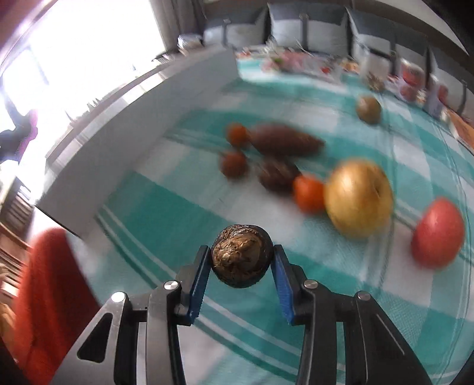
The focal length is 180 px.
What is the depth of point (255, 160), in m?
0.213
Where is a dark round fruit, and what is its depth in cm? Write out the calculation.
Location: (277, 175)
Opposite edges: (257, 172), (294, 178)
Apparent size = √((294 − 257)² + (178 − 172)²) = 37 px
Actual size ≈ 3.6 cm
Depth = focal length × actual size ÷ apparent size = 180 × 3.6 ÷ 37 = 17.5 cm
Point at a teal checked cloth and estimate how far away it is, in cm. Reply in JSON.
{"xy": [166, 208], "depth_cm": 19.6}
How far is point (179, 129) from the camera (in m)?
0.288
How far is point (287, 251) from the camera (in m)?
0.147
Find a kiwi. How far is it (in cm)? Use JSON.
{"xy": [368, 109], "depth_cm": 20.7}
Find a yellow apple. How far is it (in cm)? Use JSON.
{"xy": [358, 197], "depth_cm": 10.9}
